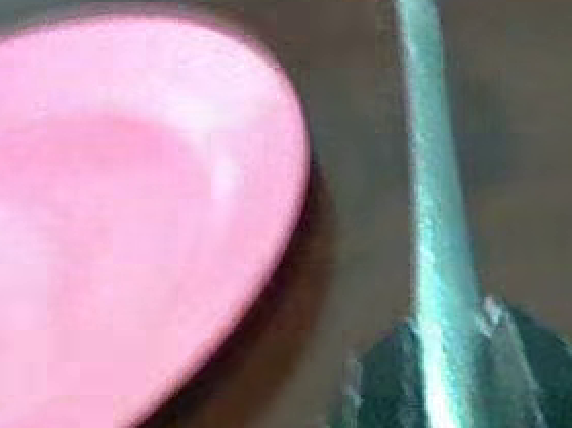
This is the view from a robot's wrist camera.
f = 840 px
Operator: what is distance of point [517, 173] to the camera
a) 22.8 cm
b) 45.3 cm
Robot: a
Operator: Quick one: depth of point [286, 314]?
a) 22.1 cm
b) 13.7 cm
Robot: a
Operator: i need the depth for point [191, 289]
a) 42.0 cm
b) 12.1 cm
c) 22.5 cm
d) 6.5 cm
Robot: c
